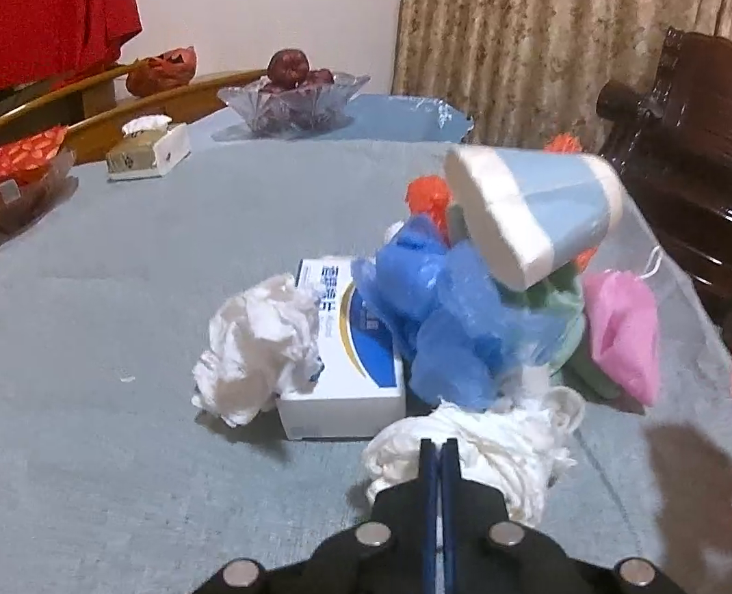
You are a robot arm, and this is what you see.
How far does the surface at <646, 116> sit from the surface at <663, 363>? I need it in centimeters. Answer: 126.7
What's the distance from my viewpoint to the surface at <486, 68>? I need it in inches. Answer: 79.0
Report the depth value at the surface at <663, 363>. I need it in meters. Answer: 0.204
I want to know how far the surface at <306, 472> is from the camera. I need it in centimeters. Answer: 16.9
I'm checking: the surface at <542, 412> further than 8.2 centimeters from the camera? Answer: yep
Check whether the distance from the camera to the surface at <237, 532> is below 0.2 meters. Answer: yep
